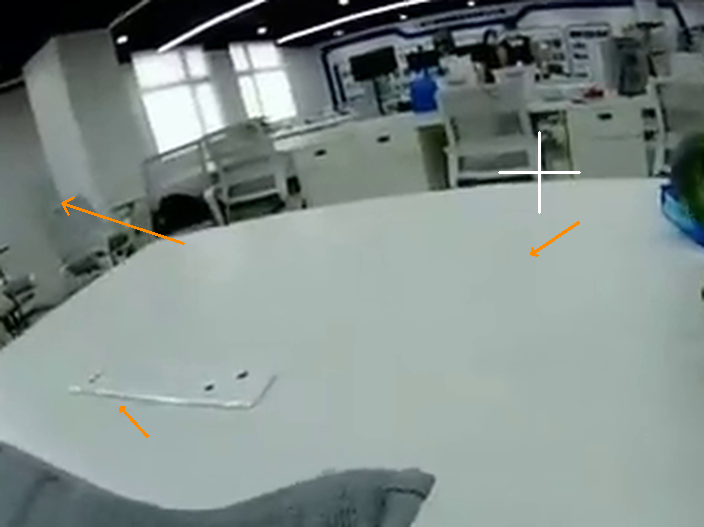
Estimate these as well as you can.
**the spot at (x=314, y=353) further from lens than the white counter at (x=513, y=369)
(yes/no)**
yes

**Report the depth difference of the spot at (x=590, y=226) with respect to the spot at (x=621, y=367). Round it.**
10 inches

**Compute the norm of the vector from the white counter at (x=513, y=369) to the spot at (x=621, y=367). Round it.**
3 inches

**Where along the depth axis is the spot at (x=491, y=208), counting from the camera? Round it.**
28 inches

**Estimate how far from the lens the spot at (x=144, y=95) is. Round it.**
207 inches

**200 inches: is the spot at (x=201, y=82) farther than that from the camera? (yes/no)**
yes

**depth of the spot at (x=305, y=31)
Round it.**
267 inches

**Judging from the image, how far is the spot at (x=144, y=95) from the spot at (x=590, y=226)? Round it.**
234 inches

